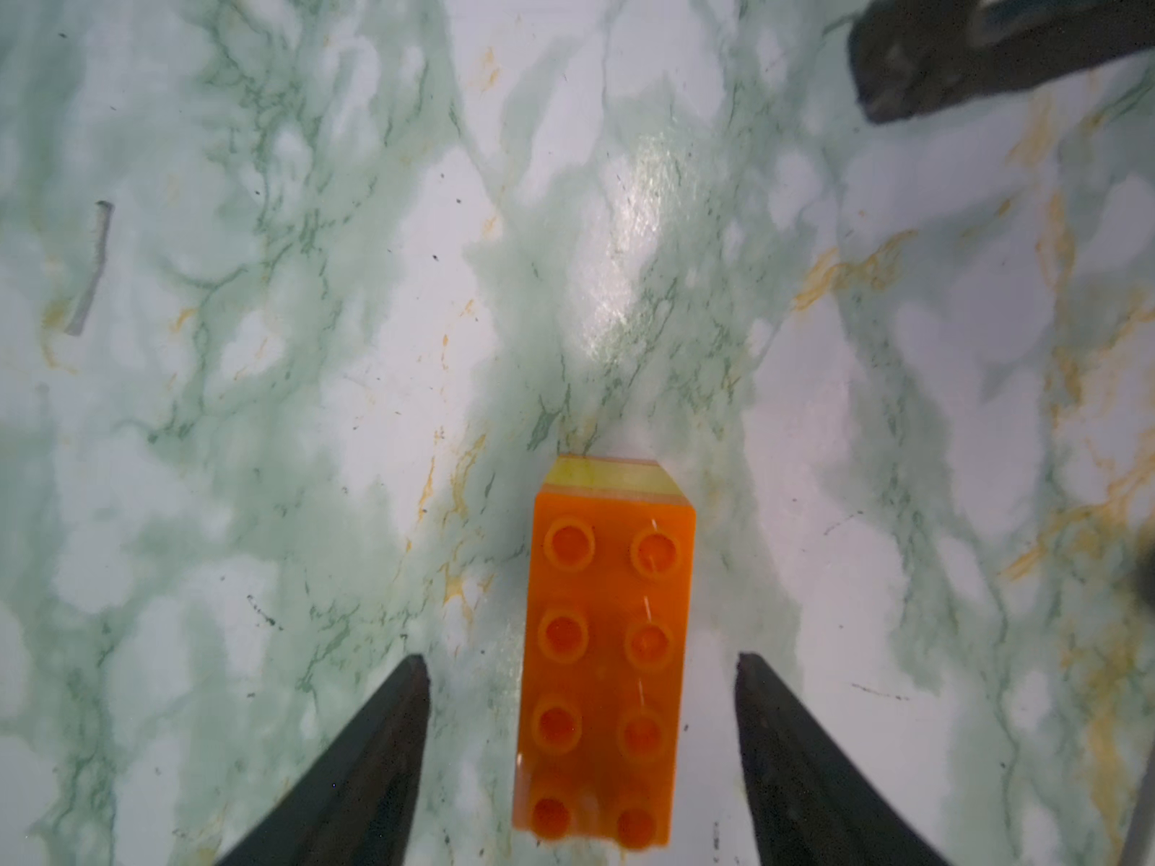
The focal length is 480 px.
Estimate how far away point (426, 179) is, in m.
0.146
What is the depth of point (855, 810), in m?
0.061
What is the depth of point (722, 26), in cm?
14.2
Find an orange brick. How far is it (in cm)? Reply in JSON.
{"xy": [613, 512], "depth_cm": 9.0}
